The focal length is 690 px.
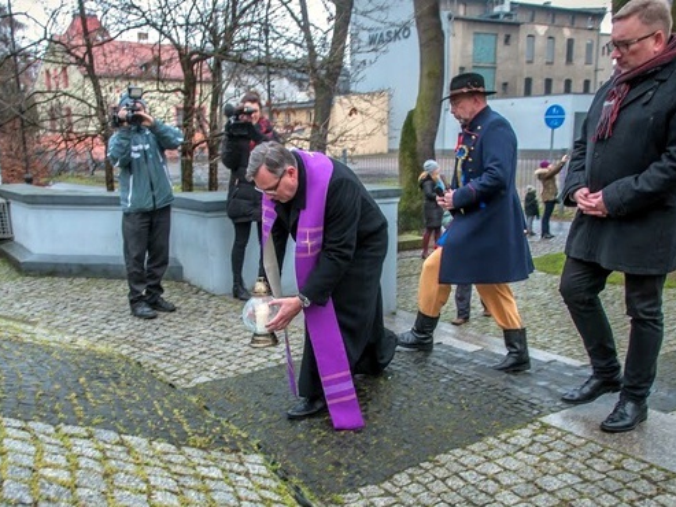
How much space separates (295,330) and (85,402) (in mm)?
2463

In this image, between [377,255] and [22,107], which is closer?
[377,255]

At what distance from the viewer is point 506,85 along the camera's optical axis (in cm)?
5882

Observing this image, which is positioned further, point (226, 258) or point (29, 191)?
point (29, 191)

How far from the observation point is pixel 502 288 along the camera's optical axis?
181 inches

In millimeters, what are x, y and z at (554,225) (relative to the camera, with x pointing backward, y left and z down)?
(-16003, -5056, -656)

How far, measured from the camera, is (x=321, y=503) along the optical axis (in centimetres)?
305

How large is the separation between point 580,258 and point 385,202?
309 centimetres

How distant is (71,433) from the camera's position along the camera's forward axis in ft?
9.73

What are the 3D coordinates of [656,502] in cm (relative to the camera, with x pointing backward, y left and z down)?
(-290, -135, 106)

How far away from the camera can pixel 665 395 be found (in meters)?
4.28

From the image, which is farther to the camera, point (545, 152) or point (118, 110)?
point (545, 152)

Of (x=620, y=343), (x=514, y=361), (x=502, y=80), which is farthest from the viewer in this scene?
(x=502, y=80)

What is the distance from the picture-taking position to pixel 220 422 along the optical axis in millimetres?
3741

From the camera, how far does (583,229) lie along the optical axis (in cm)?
365

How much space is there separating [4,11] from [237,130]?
25.1 feet

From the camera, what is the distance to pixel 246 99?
6.44m

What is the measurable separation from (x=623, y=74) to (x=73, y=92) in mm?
10503

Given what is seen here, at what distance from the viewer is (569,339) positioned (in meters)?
6.17

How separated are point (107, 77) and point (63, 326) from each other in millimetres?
6844

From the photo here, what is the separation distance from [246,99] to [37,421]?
407 cm

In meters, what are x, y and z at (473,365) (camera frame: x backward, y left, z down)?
(-4.75, -0.94, 0.77)

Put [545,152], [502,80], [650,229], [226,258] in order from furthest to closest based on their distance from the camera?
1. [502,80]
2. [545,152]
3. [226,258]
4. [650,229]
